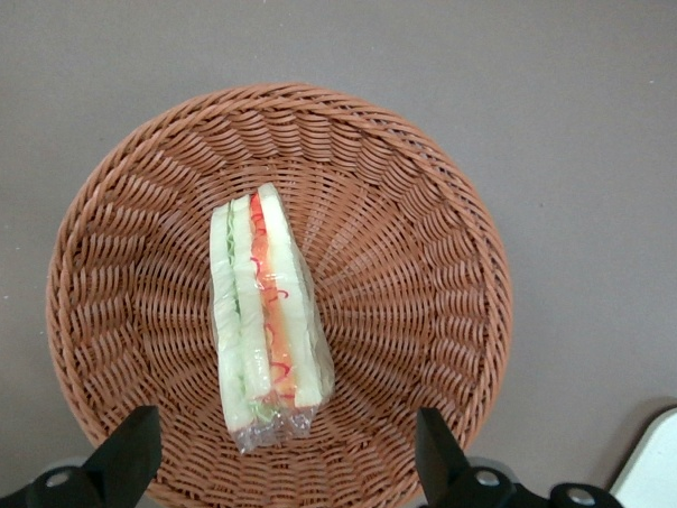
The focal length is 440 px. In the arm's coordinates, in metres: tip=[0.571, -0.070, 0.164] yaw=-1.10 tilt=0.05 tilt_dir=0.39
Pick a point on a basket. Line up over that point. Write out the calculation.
Basket: at (399, 241)
Spot straight below the gripper: (297, 373)
Error right in the picture ≈ 0.067 m
Error up in the picture ≈ 0.058 m
Picture right, in the arm's axes = (cos(yaw), sin(yaw)) = (cos(-1.10), sin(-1.10)) = (0.454, -0.891)
Picture up, in the arm's axes = (-sin(yaw), cos(yaw)) = (0.891, 0.454)
Move = error right × picture right + error up × picture up = 0.067 × (0.454, -0.891) + 0.058 × (0.891, 0.454) = (0.082, -0.033) m
New position = tip + move = (0.571, -0.070) + (0.082, -0.033) = (0.653, -0.103) m
Length of the move = √(0.082² + (-0.033)²) = 0.088 m
Lined up to begin with (within 0.02 m)? 0.088 ≥ 0.02, so no
